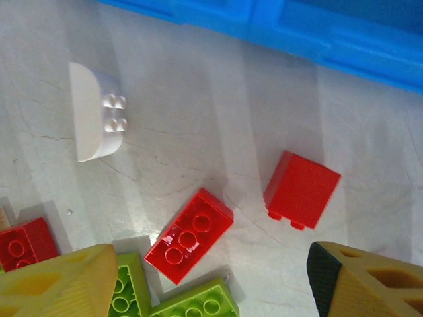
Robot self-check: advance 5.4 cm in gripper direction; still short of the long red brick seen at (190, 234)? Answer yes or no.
Yes.

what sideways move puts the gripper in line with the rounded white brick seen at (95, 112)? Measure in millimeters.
74 mm left.

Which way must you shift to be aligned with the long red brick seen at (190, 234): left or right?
Left.

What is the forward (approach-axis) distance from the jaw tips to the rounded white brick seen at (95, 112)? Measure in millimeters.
92 mm.

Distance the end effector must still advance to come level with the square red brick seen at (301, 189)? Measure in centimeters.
6.6 cm.

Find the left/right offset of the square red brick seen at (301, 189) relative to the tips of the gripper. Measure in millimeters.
55 mm right.

